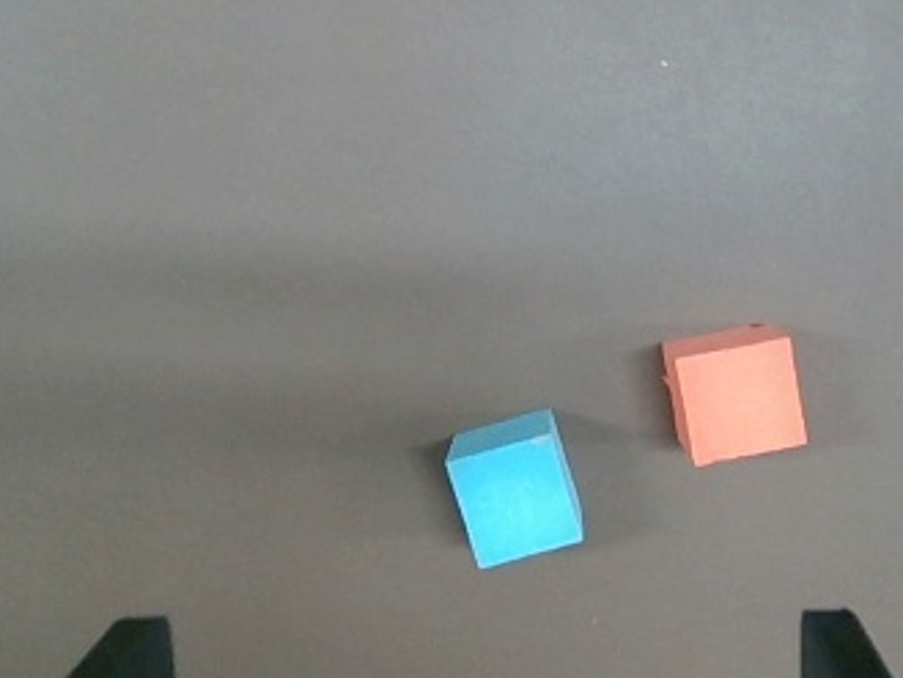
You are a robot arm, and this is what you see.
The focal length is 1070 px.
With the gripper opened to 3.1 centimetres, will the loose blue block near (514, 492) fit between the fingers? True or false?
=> false
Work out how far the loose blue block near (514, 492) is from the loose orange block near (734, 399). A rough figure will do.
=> 13 centimetres
